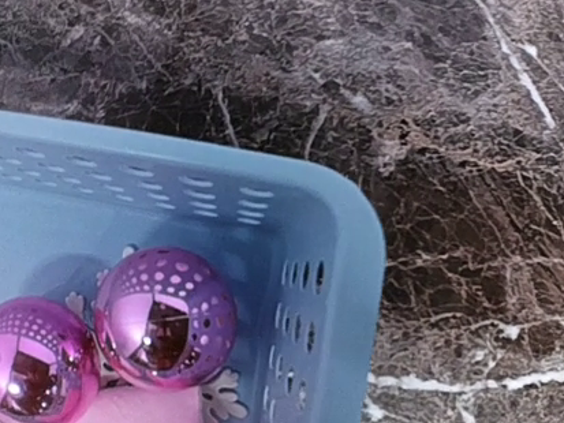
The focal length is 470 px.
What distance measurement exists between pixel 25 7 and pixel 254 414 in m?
0.202

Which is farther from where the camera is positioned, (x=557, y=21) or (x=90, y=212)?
(x=557, y=21)

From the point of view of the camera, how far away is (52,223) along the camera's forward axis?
6.64 inches

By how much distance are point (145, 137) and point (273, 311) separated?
8.9cm

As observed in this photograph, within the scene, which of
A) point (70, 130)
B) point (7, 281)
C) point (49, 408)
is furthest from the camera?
point (7, 281)

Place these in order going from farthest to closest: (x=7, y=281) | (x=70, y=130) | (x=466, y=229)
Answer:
(x=466, y=229) → (x=7, y=281) → (x=70, y=130)

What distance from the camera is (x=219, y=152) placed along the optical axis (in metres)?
0.099

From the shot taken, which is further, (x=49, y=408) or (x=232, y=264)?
(x=232, y=264)

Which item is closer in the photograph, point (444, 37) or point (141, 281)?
point (141, 281)

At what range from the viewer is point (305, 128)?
18.7 centimetres

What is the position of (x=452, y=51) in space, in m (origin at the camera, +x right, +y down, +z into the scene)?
(0.077, -0.075, 0.198)

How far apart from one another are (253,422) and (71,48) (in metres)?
0.171

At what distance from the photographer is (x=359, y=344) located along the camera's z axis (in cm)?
9.6

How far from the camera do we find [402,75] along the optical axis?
194 mm

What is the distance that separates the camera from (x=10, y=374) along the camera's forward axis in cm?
12.4

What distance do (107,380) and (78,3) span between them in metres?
0.158

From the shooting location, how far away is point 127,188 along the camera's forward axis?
13.7 centimetres

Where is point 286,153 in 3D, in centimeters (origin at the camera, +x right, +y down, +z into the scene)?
(0.2, -2.3, 18.5)

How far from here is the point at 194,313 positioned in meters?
0.137

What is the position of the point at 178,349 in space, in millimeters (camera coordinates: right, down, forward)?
(-31, 41, 134)

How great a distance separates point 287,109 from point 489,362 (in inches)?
5.48

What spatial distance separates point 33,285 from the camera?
0.166 metres

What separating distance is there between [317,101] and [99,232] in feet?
0.331
